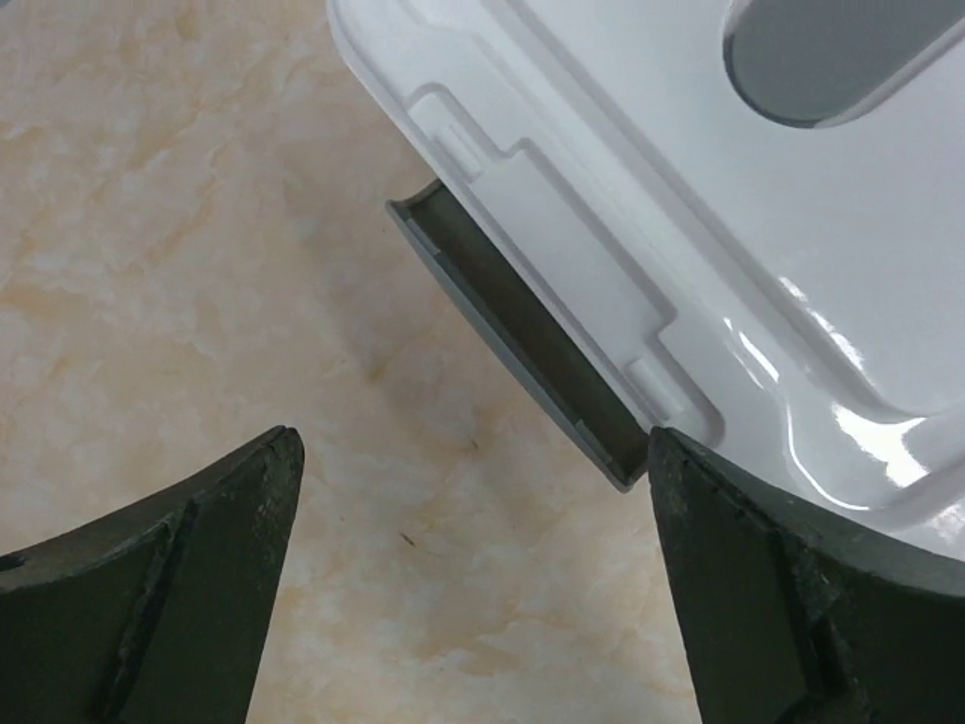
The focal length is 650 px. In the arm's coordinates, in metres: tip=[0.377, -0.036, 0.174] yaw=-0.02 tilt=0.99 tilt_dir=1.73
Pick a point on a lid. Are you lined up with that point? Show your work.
Lid: at (796, 237)
Going straight down, the gripper lands at: (559, 438)
Offset right in the image ~ 0.071 m
Offset up in the image ~ 0.044 m
Image right, in the arm's axes = (cos(yaw), sin(yaw)) = (cos(-0.02), sin(-0.02)) = (1.000, -0.020)
Image up, in the arm's axes = (-sin(yaw), cos(yaw)) = (0.020, 1.000)
Move = offset right * image right + offset up * image up = 0.071 * (1.000, -0.020) + 0.044 * (0.020, 1.000) = (0.072, 0.043) m
Target = tip + move = (0.377, -0.036) + (0.072, 0.043) = (0.449, 0.007) m
Distance to move = sqrt(0.072**2 + 0.043**2) = 0.084 m
Lined up (within 0.02 m)? 0.084 >= 0.02, so no
